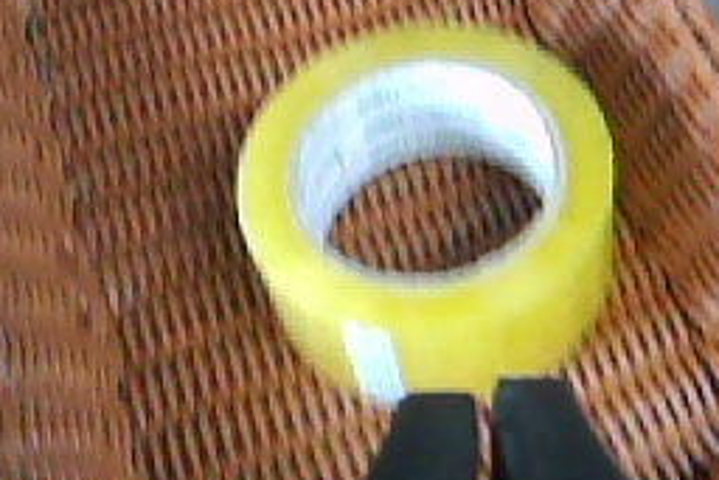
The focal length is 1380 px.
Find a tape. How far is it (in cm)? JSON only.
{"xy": [405, 94], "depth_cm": 41.8}
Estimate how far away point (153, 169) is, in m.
0.455
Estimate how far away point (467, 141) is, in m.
0.428
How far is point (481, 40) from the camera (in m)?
0.416
